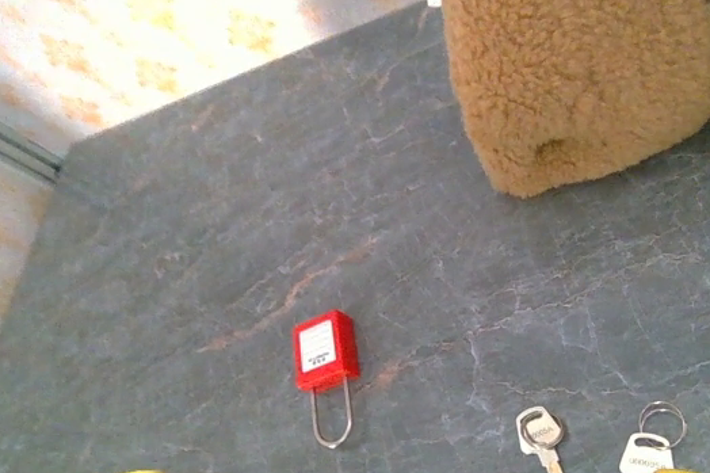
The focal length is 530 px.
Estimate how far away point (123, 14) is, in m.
0.52
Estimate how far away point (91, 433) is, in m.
0.47
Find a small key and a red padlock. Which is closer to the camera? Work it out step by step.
Small key: pixel (544, 428), depth: about 28.0 cm
Red padlock: pixel (324, 340), depth: about 35.2 cm
Compare the depths: 28.0 < 35.2
Answer: small key
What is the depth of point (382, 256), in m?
0.38
